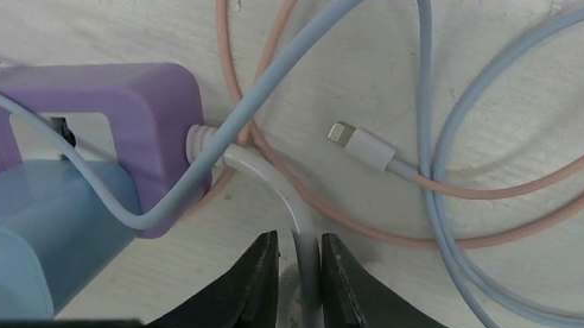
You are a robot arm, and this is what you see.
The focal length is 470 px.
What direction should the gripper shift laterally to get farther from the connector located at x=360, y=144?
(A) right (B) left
B

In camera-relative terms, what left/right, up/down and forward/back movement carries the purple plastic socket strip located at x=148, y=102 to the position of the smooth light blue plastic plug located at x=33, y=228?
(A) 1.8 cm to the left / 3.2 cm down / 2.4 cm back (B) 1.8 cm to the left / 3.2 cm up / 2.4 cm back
A

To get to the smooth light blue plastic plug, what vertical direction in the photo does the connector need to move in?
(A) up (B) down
B

